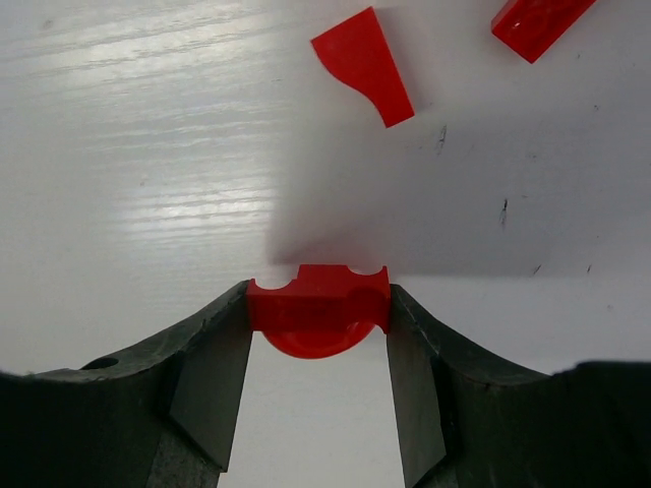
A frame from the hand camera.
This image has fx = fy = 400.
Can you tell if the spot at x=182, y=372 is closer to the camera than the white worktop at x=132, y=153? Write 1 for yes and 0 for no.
1
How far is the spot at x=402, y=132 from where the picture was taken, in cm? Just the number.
13.5
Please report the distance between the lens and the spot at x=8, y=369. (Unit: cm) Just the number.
20.4
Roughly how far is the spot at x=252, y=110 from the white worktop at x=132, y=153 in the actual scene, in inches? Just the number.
1.9
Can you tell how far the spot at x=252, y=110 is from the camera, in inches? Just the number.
5.3
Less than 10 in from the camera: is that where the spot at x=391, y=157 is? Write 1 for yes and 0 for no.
1
